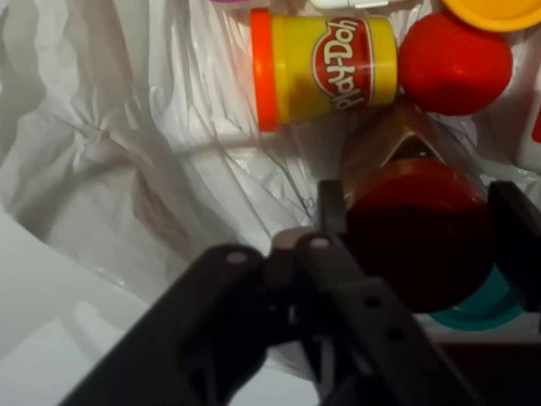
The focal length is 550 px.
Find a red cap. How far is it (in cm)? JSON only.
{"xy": [413, 271], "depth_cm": 15.9}
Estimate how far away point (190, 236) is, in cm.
21.6
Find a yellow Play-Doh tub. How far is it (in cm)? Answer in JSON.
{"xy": [323, 63], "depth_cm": 20.8}
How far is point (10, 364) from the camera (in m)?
0.316
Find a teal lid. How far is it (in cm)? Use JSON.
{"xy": [486, 310], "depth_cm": 21.3}
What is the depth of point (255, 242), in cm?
25.3
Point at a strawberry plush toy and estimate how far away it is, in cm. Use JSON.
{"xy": [454, 63], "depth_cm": 20.5}
